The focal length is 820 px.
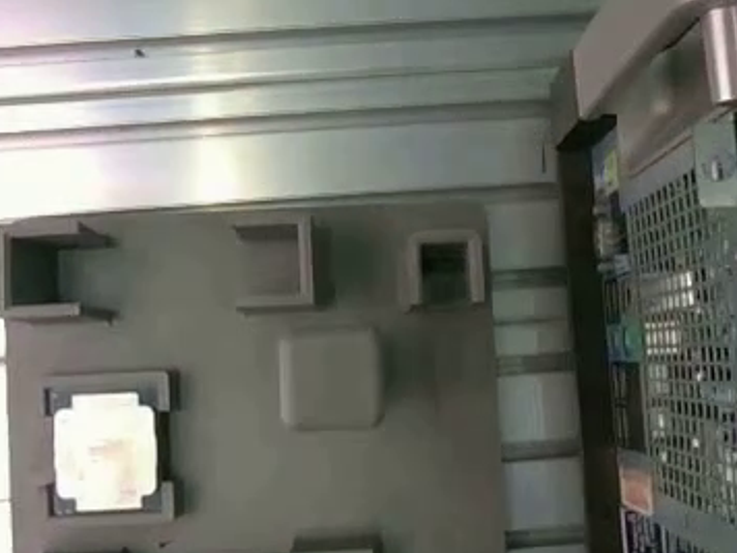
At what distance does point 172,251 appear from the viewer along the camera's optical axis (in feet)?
1.221

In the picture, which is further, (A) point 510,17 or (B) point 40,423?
(A) point 510,17

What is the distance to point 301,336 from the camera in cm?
23.1

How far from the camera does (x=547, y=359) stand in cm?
37.4

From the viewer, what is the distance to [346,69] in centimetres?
38.8

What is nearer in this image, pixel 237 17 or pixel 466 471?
pixel 466 471

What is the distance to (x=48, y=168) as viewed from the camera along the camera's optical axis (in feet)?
1.253

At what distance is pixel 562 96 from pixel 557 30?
0.178ft

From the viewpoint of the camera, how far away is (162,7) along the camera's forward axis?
390 millimetres

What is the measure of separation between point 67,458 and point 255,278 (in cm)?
11.1

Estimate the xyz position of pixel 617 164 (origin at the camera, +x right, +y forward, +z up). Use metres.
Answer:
(0.101, 0.330, 0.045)

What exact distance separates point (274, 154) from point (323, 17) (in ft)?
0.224

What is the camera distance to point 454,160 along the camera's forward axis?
15.07 inches

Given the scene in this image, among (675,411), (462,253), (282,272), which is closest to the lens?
(675,411)

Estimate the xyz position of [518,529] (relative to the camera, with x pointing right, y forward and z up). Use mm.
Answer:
(69, 366, -115)

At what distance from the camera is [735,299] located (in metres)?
0.231

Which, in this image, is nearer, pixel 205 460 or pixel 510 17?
pixel 205 460

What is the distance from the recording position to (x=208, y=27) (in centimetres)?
39.0

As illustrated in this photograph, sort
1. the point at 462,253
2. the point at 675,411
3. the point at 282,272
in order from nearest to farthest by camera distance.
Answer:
the point at 675,411 → the point at 462,253 → the point at 282,272

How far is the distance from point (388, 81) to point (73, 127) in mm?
146

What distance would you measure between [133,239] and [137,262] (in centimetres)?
1.1

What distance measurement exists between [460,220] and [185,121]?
0.442 feet

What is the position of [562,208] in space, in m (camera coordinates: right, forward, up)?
(0.086, 0.364, 0.030)
